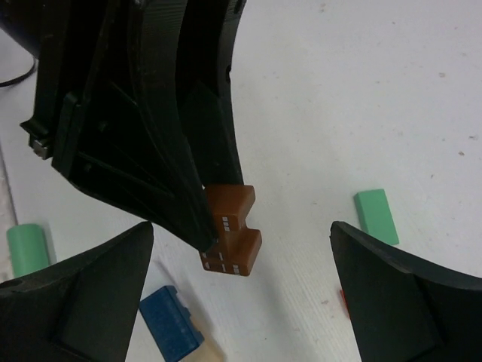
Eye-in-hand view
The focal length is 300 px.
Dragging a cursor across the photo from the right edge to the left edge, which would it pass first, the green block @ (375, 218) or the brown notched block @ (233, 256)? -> the green block
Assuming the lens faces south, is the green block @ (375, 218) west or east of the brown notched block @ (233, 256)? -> west
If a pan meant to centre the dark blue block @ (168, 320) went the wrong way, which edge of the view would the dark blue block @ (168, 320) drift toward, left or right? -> left
